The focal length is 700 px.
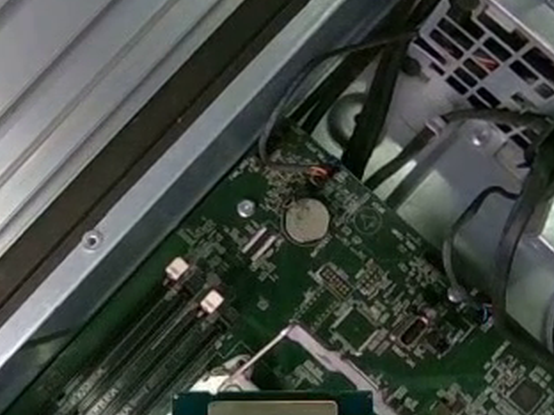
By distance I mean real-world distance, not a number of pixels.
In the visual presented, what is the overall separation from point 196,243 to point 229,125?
0.489ft

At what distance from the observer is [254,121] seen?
0.935 ft

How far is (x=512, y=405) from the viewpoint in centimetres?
31.7

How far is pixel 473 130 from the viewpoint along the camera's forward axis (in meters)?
0.339

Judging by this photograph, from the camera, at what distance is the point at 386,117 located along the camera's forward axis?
0.334 m

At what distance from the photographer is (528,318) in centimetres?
33.4

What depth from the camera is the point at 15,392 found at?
1.003 ft

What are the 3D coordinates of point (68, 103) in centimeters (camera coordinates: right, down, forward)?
(-10.6, -5.3, 34.7)

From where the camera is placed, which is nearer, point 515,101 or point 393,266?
point 515,101

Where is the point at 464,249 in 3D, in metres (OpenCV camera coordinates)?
(0.086, 0.019, 0.334)

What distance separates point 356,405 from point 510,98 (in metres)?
0.186

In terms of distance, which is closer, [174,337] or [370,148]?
[174,337]

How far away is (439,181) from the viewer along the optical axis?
0.339 metres

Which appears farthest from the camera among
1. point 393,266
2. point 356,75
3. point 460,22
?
point 356,75

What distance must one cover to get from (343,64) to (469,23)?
7.9 centimetres

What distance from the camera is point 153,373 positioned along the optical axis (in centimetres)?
30.9

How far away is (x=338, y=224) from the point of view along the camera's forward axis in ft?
1.052

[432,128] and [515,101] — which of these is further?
[432,128]

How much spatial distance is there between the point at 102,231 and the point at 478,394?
0.212 meters

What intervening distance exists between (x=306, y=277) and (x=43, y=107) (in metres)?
0.157

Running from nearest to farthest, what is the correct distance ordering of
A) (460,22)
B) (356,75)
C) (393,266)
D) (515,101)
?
(460,22) < (515,101) < (393,266) < (356,75)

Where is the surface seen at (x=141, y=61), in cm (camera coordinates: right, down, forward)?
(-6.9, -7.4, 35.1)

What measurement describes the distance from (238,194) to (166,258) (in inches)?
1.72
